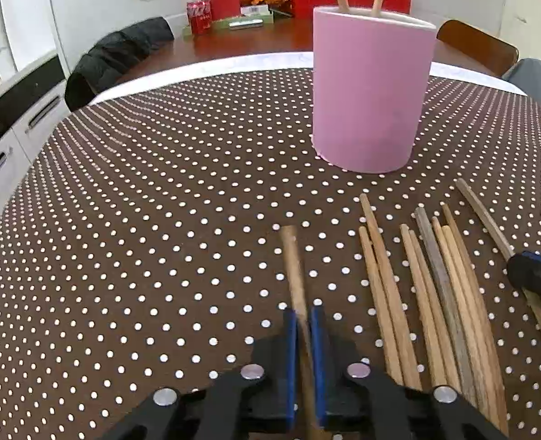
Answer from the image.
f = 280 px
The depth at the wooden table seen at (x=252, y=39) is 52.2 cm.
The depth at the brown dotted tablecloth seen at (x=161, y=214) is 17.7 cm.
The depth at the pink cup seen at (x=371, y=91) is 14.3 cm.
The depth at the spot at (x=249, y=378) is 7.2 cm.
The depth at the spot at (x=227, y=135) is 23.4 cm.
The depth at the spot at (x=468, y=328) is 10.3 cm.
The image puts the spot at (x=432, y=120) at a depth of 23.6 cm.
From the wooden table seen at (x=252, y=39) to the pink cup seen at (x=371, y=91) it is 50.8 cm.
